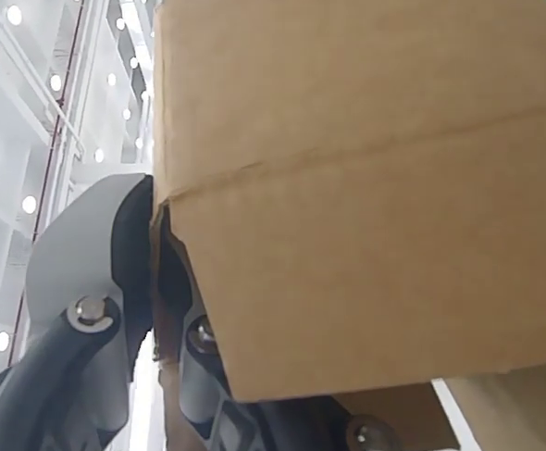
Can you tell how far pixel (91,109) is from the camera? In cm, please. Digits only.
737

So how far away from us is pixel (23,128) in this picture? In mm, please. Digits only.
6220

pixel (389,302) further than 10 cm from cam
No

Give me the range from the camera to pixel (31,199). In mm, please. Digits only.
6450

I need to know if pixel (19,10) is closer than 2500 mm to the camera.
No

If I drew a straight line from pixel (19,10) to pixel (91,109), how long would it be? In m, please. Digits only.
1.97

